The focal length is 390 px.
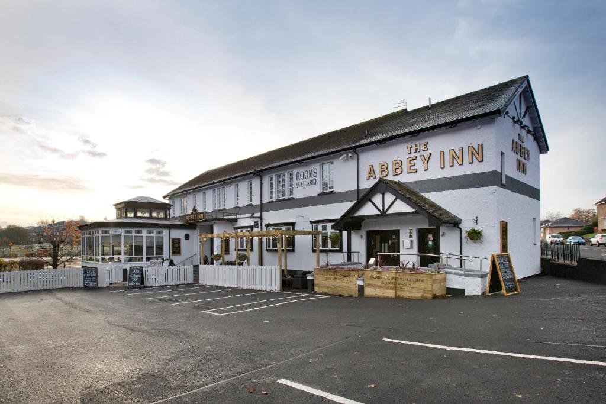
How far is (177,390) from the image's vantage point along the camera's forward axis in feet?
18.0

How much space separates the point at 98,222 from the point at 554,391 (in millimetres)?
26928

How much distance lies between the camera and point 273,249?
23938 millimetres

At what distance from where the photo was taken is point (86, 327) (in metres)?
10.3

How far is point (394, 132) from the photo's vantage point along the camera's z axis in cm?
1798

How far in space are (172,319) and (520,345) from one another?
876 centimetres

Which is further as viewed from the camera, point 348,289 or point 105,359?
point 348,289

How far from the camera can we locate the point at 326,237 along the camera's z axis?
20797 millimetres

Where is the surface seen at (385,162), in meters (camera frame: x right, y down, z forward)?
(3.91, -1.88, 18.36)

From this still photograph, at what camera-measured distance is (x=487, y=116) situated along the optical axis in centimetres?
1448

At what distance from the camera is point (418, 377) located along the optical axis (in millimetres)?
5637

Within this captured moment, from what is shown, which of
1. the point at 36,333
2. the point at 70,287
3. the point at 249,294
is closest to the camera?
the point at 36,333

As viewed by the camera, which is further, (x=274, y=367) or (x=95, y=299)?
(x=95, y=299)

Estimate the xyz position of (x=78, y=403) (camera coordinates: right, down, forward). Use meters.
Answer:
(-2.97, 2.66, 5.12)

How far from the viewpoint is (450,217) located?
15.0 metres

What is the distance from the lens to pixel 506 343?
7.11m

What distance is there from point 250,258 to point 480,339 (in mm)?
19733

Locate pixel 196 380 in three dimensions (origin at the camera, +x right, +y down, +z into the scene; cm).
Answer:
(-162, 270, 586)

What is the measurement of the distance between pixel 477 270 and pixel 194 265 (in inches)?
750

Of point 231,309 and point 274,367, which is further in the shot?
point 231,309

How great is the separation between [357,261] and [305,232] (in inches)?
115

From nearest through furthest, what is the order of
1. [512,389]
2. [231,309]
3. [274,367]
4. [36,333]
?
[512,389], [274,367], [36,333], [231,309]

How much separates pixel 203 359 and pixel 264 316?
431 cm
